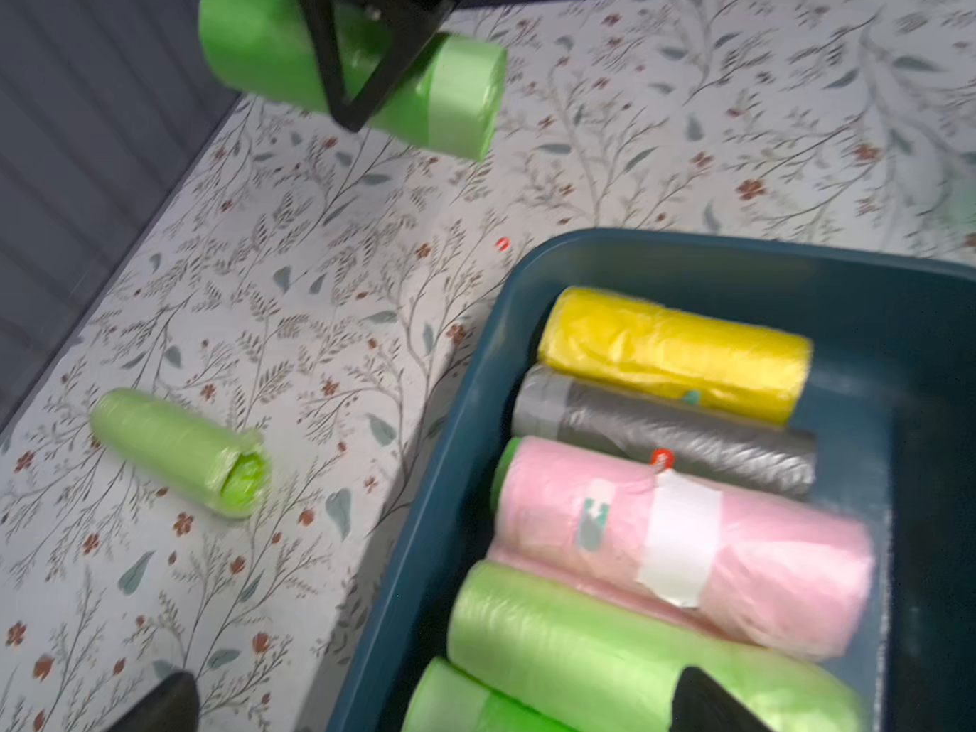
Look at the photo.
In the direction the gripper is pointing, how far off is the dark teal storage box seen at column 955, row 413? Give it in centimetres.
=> 15.1 centimetres
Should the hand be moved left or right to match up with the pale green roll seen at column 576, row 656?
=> right
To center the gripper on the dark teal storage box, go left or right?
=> right
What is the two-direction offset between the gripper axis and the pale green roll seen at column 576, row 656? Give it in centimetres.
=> right 5.3 centimetres, then down 6.3 centimetres
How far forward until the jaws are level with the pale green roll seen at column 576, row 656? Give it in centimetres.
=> 5.8 centimetres
